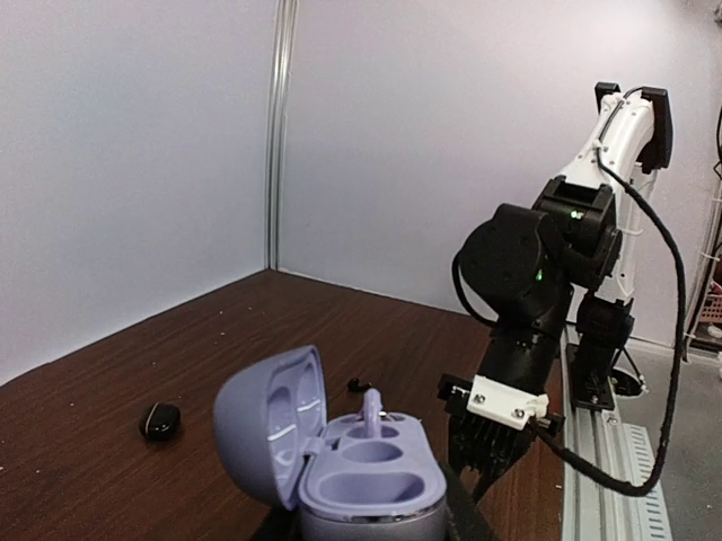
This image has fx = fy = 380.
The extra depth of the point at column 450, row 160 over the point at column 139, row 70 is 24.7 centimeters.
Of the point at column 414, row 326 and the point at column 93, row 506, the one in front from the camera's view is the point at column 93, row 506.
As the crow flies, the point at column 93, row 506 to the point at column 450, row 160 is 81.9 centimeters.
